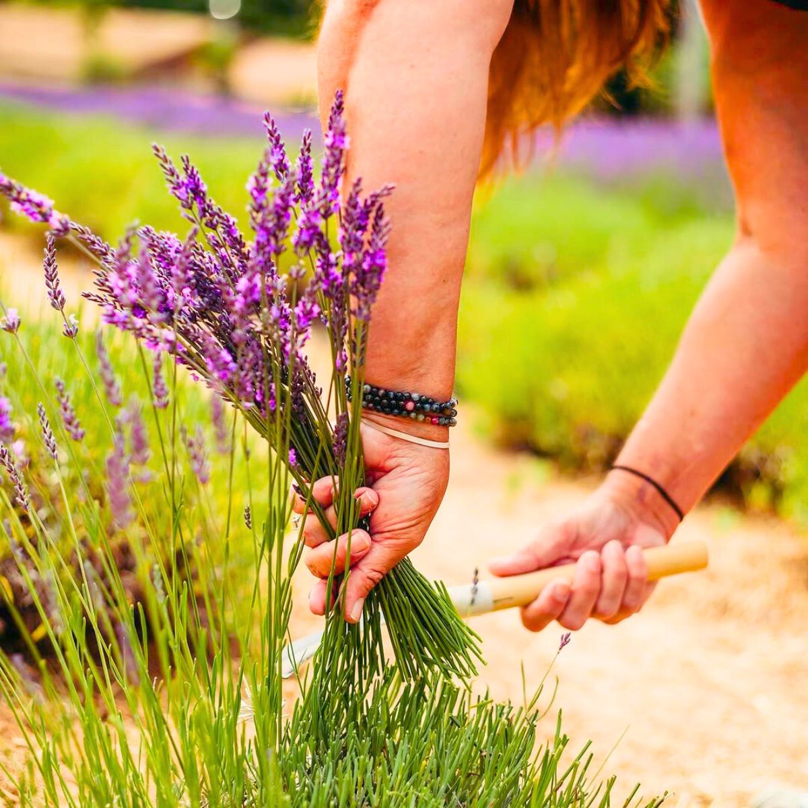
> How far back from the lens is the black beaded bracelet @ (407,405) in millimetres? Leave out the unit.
866
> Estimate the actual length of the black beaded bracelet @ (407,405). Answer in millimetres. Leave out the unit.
66
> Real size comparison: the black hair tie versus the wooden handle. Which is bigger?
wooden handle
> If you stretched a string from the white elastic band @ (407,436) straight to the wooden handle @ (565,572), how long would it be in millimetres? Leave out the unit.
243
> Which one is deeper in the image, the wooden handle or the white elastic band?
wooden handle
